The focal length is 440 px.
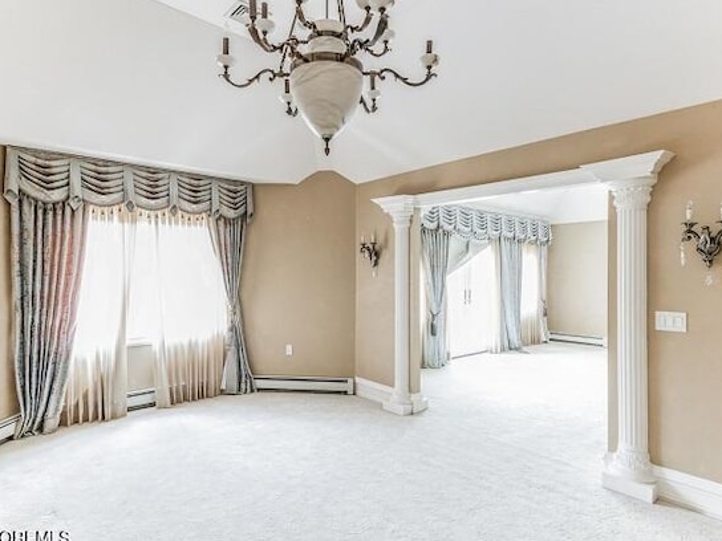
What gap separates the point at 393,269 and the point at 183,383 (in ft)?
8.81

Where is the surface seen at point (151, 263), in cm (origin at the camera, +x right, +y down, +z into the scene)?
(-228, -8, 470)

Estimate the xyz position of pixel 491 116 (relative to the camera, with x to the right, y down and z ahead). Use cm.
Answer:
(105, -124, 353)

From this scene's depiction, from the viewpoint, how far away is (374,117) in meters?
4.09

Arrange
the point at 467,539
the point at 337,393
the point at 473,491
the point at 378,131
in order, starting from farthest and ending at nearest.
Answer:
the point at 337,393 > the point at 378,131 > the point at 473,491 > the point at 467,539

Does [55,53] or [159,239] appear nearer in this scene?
[55,53]

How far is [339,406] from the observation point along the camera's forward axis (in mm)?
4822

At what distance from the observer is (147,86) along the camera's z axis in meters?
3.47

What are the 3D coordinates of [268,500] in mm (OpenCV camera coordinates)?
(-606, 1504, 2873)

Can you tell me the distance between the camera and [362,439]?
3.91 m

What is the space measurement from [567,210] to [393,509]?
7.72 m

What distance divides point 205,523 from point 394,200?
10.7ft

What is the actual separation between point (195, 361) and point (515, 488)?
3.56 m

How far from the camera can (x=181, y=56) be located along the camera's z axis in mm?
3340

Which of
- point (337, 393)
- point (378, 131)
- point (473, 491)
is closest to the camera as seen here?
point (473, 491)

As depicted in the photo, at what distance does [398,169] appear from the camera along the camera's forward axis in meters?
4.73

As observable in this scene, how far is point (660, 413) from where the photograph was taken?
3.01 meters

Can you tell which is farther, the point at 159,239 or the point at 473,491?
the point at 159,239

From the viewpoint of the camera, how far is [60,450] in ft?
11.7

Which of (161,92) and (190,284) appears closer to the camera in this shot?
(161,92)

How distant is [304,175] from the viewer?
5.27 meters

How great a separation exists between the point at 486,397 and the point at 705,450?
8.44ft

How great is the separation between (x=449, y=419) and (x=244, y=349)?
8.22ft
